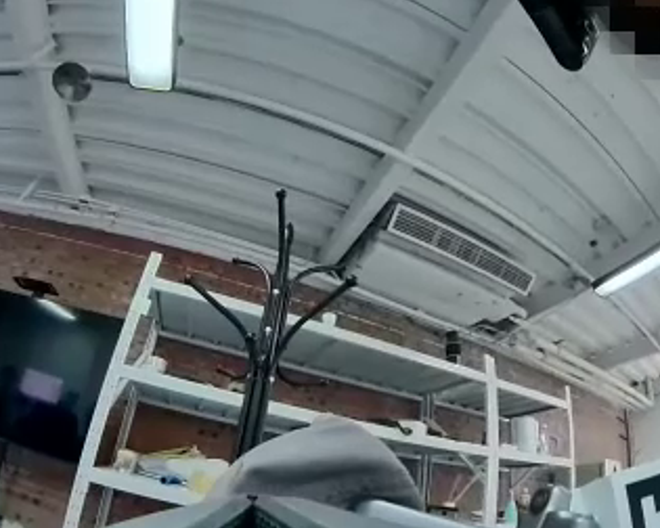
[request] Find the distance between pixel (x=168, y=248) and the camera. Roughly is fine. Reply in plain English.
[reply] Roughly 2.0 meters.
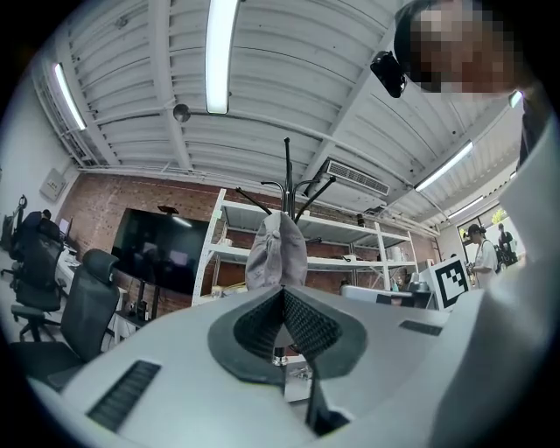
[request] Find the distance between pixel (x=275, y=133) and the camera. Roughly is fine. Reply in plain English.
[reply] Roughly 1.5 meters.
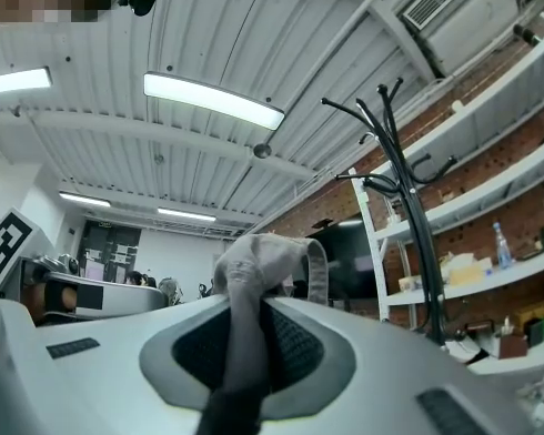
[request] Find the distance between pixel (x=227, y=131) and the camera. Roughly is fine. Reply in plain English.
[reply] Roughly 1.8 meters.
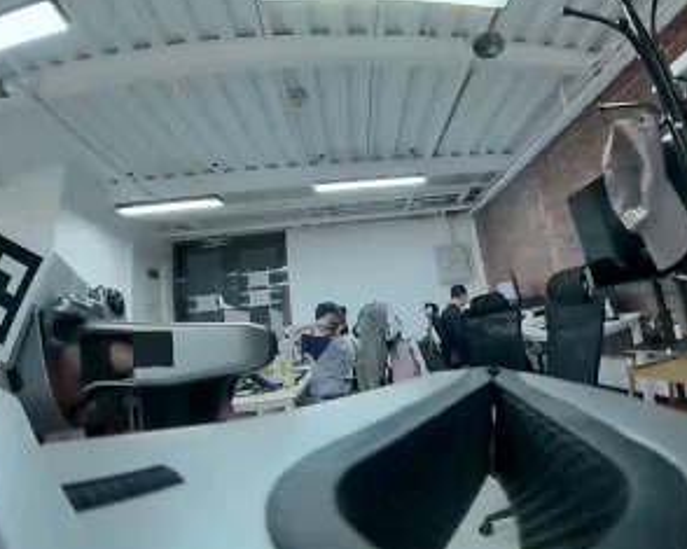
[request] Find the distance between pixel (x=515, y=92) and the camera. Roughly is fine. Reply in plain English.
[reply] Roughly 2.6 meters.
